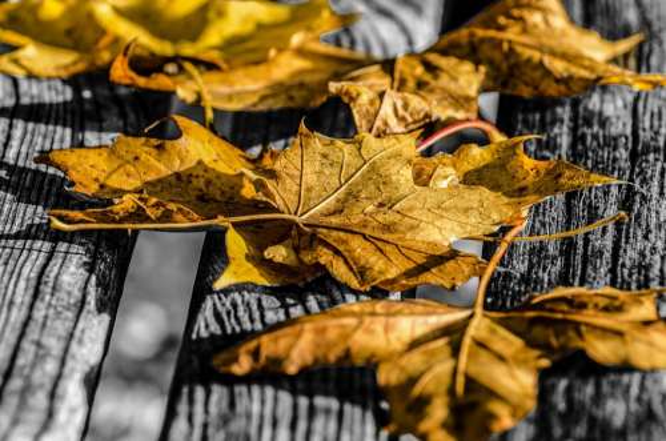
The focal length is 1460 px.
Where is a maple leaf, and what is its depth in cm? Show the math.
Position in the image: (319, 201)
Opposite edges: (43, 161), (610, 181)
Span in the image = sqrt((610 - 43)^2 + (181 - 161)^2) = 567 px
Physical span ≈ 13.1 cm
Depth = focal length * physical span / span in the image = 1460 * 13.1 / 567 = 33.7 cm
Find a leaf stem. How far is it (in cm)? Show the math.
Position in the image: (172, 224)
Opposite edges: (52, 227), (300, 219)
Span in the image = sqrt((300 - 52)^2 + (227 - 219)^2) = 248 px
Physical span ≈ 5.6 cm
Depth = focal length * physical span / span in the image = 1460 * 5.6 / 248 = 33.0 cm
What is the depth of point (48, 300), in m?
0.324
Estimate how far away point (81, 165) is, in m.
0.348
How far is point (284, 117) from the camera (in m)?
0.411
